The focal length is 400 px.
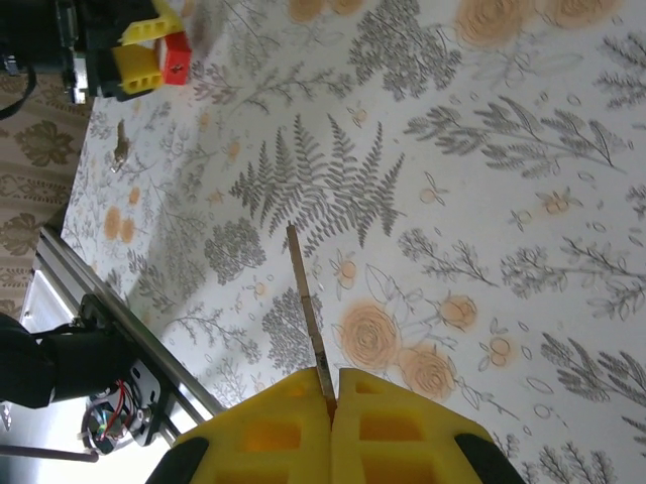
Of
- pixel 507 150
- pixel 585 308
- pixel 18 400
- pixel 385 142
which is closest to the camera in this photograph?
pixel 585 308

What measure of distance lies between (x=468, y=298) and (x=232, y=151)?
0.741ft

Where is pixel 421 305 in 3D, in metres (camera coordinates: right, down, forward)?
(0.053, 0.035, 0.218)

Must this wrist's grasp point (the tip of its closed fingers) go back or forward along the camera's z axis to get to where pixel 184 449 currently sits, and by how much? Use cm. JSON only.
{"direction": "back", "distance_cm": 3.3}

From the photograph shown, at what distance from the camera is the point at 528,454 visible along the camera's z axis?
0.179 m

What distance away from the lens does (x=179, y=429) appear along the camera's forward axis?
0.343 metres

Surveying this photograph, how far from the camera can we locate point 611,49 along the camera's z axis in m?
0.174

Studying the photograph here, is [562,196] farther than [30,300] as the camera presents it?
No

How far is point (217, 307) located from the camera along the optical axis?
0.325m

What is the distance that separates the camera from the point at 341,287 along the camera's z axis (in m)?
0.251

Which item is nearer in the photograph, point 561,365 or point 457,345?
point 561,365

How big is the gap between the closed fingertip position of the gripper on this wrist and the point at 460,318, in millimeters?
130

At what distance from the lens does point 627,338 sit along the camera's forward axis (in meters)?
0.161

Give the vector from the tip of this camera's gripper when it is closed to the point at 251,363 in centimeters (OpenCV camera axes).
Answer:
(-5.7, 5.6, 20.1)

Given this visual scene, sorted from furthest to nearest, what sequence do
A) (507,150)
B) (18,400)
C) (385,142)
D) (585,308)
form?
(18,400) → (385,142) → (507,150) → (585,308)

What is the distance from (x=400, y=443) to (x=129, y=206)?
442 mm

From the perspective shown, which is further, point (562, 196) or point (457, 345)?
point (457, 345)

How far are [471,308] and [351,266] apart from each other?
0.254 ft

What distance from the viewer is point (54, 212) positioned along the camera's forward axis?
1.991ft

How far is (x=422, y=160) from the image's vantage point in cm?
22.5

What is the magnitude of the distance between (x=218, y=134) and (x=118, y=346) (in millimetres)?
235

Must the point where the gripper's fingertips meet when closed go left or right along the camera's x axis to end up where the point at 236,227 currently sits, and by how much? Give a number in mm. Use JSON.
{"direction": "left", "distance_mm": 73}

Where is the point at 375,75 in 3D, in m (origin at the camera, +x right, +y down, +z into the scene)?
(0.032, -0.106, 0.251)

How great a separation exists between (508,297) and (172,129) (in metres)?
0.347

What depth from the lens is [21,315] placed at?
61.6 centimetres

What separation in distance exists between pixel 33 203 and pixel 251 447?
2.207ft

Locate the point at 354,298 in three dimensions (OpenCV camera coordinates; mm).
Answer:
(18, 35, 244)
